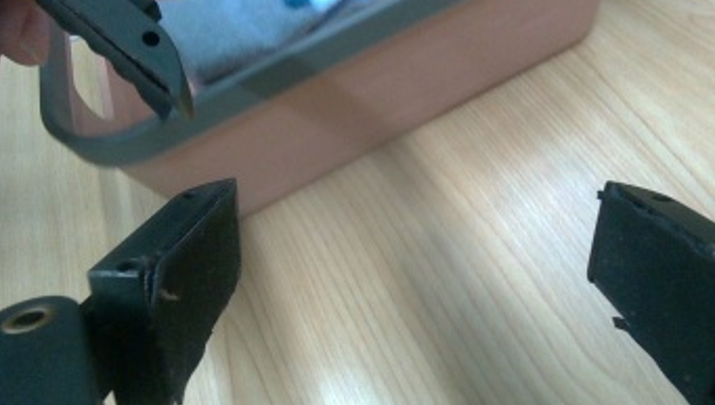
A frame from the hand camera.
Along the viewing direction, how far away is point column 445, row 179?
8.6 inches
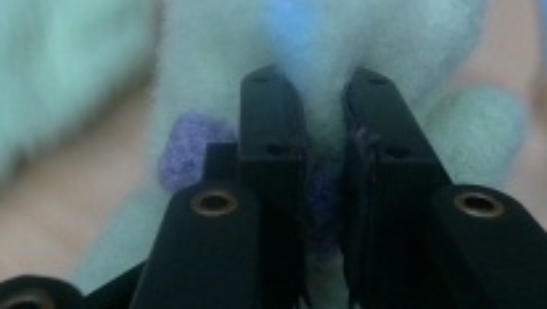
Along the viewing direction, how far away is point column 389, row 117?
3.3 inches
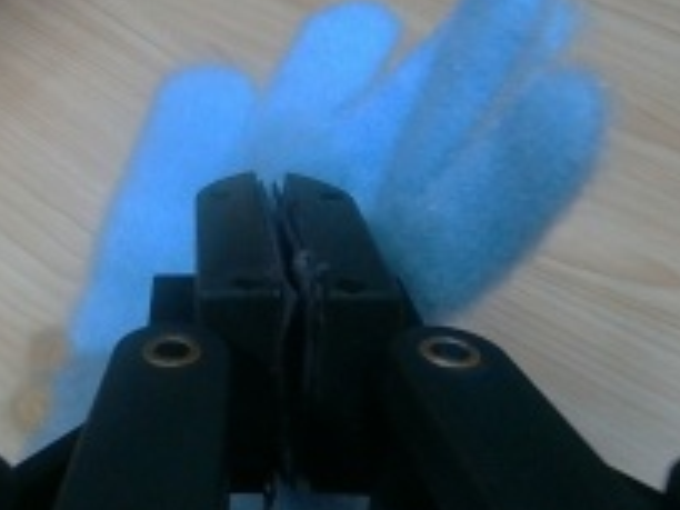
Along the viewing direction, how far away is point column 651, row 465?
8.9 inches
